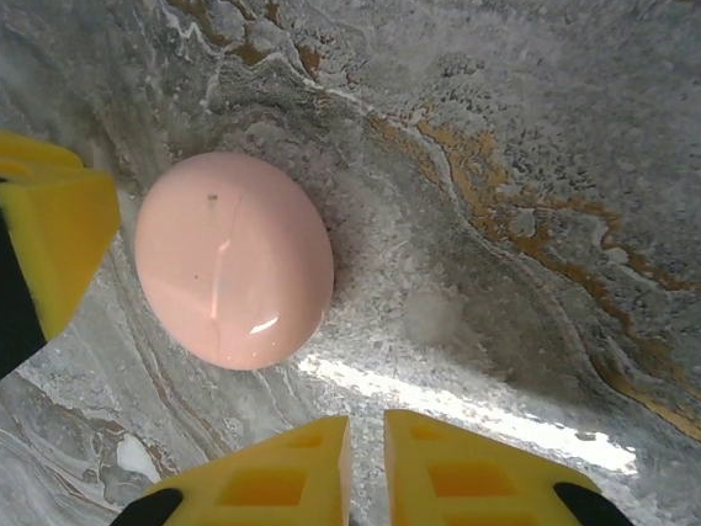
From this vantage point, how far off is point (643,19)?
72mm.
dist point (472,330) to point (524,75)?
51mm.
Which object lies further away from the lens, point (472,330) or point (292,387)?
Point (292,387).
